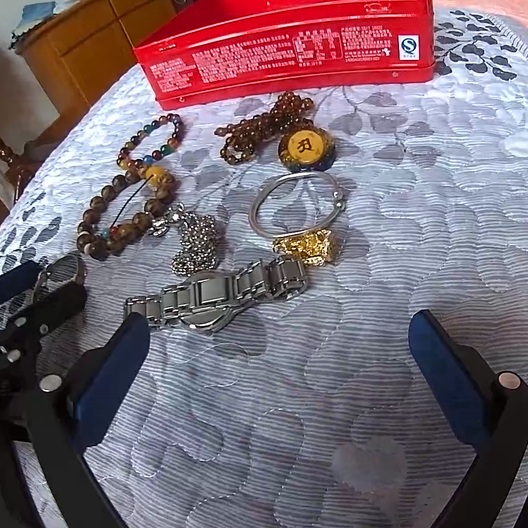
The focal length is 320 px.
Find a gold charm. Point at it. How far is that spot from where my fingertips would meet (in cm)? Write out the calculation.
Where the fingertips would meet: at (281, 310), depth ≈ 12.9 cm
Gold charm: at (315, 248), depth ≈ 14.2 cm
Ahead = object depth - fingertip depth = 14.2 - 12.9 = 1.3 cm
Right of the fingertips ≈ 1.5 cm
Down from the fingertips ≈ -2.5 cm
Straight-line distance = √(ahead² + right² + down²) = √(1.3² + 1.5² + (-2.5)²) = 3.2 cm
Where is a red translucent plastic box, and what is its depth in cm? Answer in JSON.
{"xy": [336, 25], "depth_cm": 19.5}
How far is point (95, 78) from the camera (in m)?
1.314
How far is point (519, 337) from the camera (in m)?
0.096
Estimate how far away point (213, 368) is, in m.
0.124
